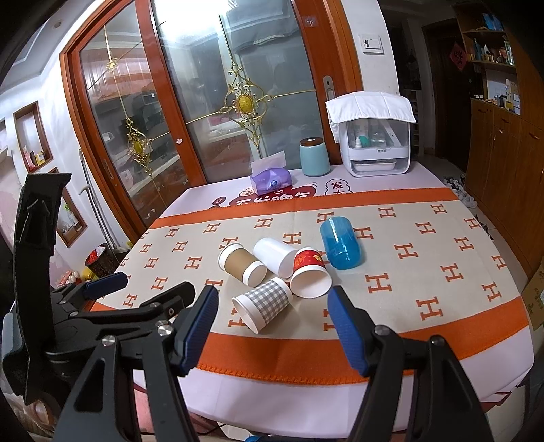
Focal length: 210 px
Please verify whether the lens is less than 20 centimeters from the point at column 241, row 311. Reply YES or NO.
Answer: NO
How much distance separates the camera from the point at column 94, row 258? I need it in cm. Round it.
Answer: Roughly 109 centimeters
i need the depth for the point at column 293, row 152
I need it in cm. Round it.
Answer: Roughly 87 centimeters
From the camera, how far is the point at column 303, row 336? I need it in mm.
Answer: Roughly 306 millimeters
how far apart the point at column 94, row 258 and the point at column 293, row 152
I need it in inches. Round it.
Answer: Roughly 60 inches
